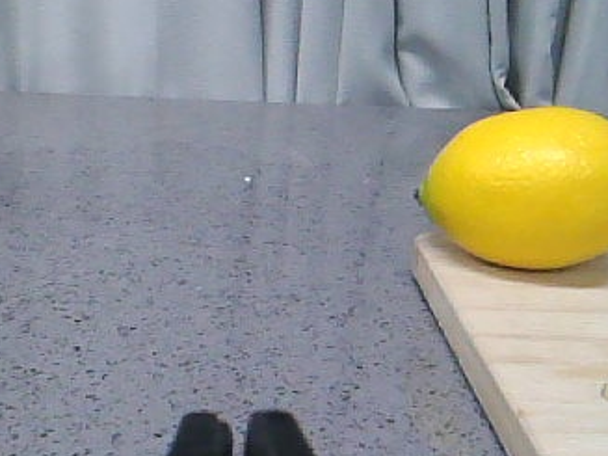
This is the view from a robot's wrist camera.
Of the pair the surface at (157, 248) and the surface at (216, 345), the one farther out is the surface at (157, 248).
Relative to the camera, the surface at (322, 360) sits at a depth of 34.7 centimetres.
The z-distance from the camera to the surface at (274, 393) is 32.2 centimetres.
